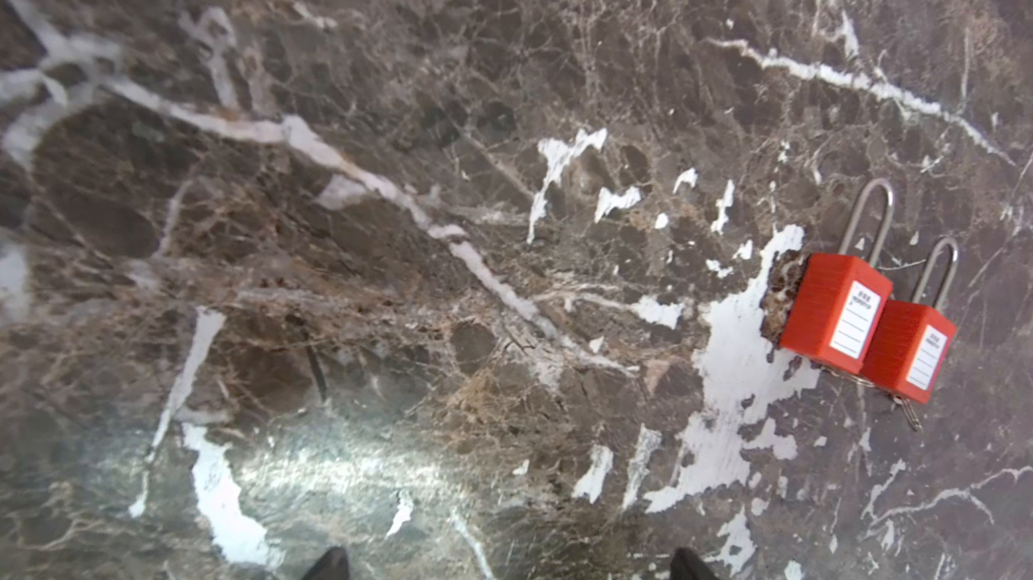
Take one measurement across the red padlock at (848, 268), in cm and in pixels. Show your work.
True size ≈ 4.2 cm
Opposite edges: (811, 255), (892, 285)
Size in the image = √((892 − 811)² + (285 − 255)²) = 86 px
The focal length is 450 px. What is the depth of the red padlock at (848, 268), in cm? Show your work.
Distance = focal length × true size ÷ size in the image = 450 × 4.2 ÷ 86 = 22.0 cm
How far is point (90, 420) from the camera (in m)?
0.112
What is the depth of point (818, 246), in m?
0.220
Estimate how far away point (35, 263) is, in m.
0.101
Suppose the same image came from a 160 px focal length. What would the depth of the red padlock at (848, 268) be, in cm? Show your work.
Distance = focal length × true size ÷ size in the image = 160 × 4.2 ÷ 86 = 7.8 cm
